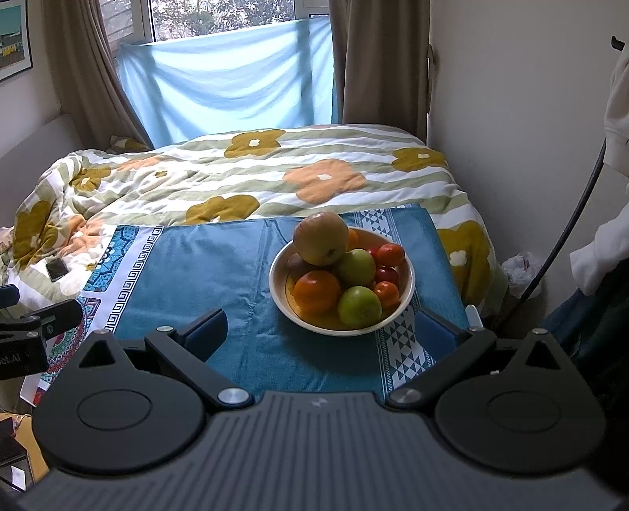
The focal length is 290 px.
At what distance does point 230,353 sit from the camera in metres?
0.347

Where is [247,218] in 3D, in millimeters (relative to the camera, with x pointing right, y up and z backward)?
(-217, 76, -888)

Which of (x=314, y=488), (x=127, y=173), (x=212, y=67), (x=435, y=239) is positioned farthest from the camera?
(x=212, y=67)

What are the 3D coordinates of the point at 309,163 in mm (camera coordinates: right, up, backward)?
(-32, 309, -1118)

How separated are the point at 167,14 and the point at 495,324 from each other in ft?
7.068

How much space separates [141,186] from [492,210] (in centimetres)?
143.8

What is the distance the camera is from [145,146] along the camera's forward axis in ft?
5.118

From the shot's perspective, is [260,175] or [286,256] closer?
[286,256]

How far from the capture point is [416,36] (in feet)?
3.853

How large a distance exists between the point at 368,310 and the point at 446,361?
0.273 metres

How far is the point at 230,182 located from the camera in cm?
105.0

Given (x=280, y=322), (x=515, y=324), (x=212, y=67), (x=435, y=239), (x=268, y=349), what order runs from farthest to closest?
(x=212, y=67) > (x=515, y=324) > (x=435, y=239) > (x=280, y=322) > (x=268, y=349)

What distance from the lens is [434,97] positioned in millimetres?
1317

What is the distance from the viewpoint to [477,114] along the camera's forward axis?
976mm

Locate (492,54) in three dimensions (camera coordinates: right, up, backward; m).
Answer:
(0.634, 0.683, -0.758)

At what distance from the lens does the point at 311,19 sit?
1.272 meters

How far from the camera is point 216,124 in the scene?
5.302ft

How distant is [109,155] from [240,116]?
32.77 inches

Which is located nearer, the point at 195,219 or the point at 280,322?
the point at 280,322

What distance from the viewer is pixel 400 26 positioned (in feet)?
3.788

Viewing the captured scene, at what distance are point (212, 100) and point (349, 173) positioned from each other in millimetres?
1061

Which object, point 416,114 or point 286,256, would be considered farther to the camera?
point 416,114

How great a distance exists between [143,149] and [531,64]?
2003mm
